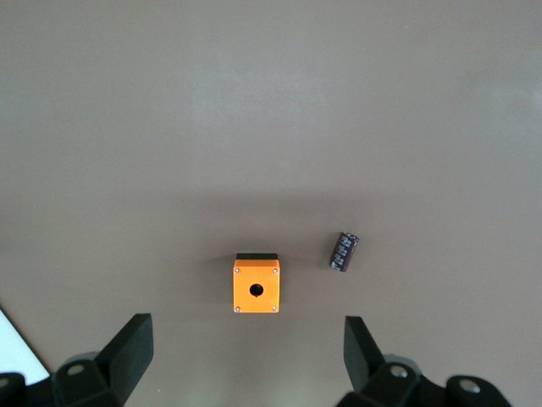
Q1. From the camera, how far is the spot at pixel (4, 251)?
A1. Roughly 55.0 centimetres.

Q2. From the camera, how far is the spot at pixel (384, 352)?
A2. Roughly 61.5 centimetres.

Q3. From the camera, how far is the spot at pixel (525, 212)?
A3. Roughly 56.7 centimetres.

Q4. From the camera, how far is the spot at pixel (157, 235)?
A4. Roughly 55.4 centimetres.

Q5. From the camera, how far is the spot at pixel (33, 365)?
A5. Roughly 57.9 centimetres.

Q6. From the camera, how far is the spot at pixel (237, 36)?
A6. Roughly 49.4 centimetres.

